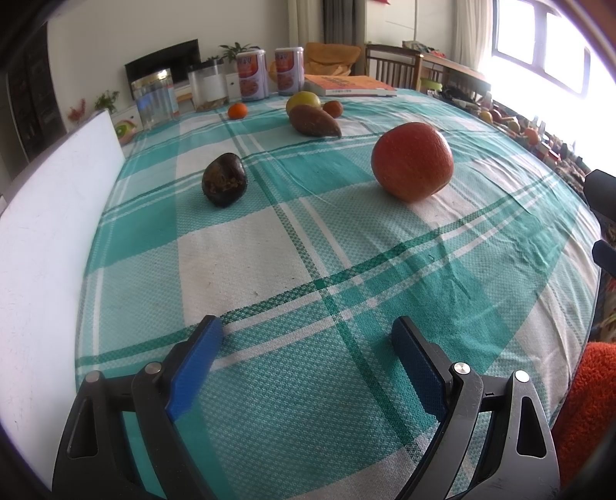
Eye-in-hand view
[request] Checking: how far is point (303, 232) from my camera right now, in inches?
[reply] 6.3 inches or so.
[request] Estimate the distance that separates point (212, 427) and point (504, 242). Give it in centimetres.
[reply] About 24.3 centimetres, straight-line.
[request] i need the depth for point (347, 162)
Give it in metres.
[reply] It's about 0.229 metres away.
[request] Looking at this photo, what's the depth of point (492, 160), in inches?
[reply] It's 10.3 inches away.
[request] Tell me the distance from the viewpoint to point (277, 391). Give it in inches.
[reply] 3.7 inches from the camera.
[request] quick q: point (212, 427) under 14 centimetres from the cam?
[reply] Yep
